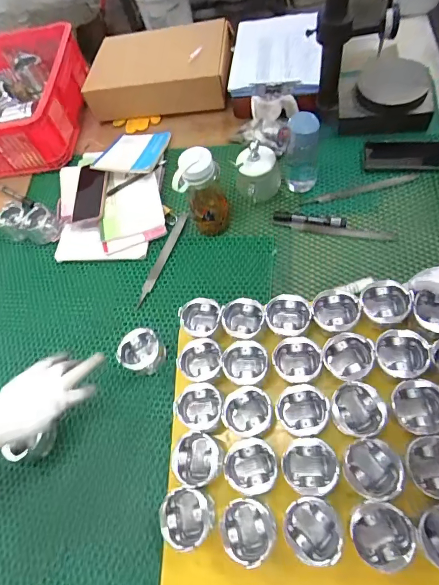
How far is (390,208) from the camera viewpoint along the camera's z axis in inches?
28.03

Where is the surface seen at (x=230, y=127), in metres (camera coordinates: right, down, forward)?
(0.027, -0.414, 0.893)

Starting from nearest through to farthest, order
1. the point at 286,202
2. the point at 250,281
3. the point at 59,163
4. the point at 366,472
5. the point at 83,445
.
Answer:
the point at 366,472 < the point at 83,445 < the point at 250,281 < the point at 286,202 < the point at 59,163

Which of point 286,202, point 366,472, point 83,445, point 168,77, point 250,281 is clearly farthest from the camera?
point 168,77

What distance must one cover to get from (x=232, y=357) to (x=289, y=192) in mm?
386

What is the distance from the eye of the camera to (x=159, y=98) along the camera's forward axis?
2.878ft

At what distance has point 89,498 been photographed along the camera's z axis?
0.563 metres

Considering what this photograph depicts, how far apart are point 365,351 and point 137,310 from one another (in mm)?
416

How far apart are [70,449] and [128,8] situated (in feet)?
7.555

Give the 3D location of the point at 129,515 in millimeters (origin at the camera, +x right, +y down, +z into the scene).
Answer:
(-136, 338, 540)

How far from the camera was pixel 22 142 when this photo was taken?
33.65 inches

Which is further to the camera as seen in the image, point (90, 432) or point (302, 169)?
point (302, 169)

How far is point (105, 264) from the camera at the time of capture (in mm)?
753

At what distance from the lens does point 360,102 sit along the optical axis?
30.00 inches

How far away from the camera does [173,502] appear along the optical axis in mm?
513

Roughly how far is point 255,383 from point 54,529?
388 millimetres

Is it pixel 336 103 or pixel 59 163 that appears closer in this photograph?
pixel 336 103

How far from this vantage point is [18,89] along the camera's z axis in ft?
3.294

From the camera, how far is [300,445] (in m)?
0.493

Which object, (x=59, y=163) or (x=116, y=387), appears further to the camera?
(x=59, y=163)

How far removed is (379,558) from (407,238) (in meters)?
0.513

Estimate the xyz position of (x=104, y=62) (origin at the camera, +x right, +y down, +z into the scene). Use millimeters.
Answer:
(-326, -655, 1015)

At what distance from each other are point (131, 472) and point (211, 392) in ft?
0.585
